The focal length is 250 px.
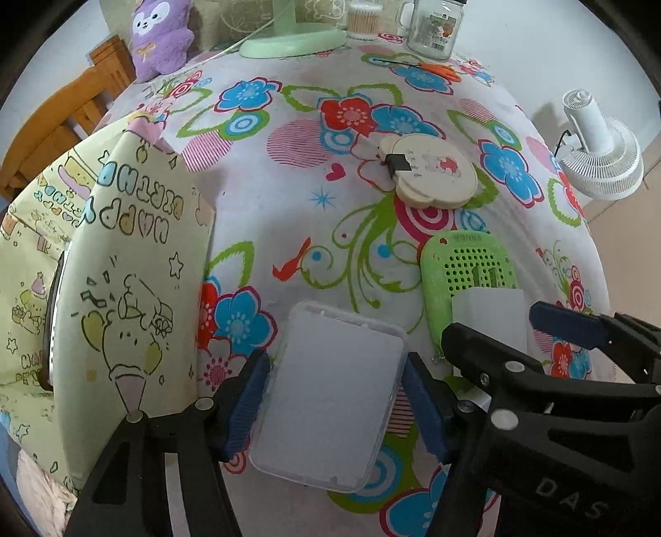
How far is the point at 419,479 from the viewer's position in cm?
11.2

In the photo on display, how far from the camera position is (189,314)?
11.9 centimetres

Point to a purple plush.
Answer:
[161,37]

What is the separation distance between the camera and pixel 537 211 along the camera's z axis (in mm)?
169

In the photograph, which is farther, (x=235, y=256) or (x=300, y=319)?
(x=235, y=256)

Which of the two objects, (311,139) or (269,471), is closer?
(269,471)

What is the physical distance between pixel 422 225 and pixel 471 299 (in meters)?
0.067

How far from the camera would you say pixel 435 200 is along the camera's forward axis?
15.7 centimetres

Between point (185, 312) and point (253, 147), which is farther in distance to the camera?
point (253, 147)

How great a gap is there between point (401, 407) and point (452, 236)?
109mm

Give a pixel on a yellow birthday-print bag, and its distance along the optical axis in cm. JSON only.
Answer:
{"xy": [136, 289], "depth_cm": 7.6}

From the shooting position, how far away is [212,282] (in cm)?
14.4

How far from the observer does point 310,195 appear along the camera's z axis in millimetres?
162

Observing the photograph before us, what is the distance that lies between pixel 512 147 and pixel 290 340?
0.961 feet

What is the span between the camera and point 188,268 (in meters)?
0.121

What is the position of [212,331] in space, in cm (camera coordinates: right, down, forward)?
(-7.0, 2.5, 13.6)

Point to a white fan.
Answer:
(598, 157)

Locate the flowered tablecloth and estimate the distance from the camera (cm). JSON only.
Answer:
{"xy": [288, 206], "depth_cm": 15.9}

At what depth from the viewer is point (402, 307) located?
5.59 inches

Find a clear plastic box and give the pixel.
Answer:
(330, 405)

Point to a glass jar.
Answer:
(434, 29)

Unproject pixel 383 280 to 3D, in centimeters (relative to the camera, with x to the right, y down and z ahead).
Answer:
(3.0, -0.5, 14.6)

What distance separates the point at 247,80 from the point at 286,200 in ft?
0.699
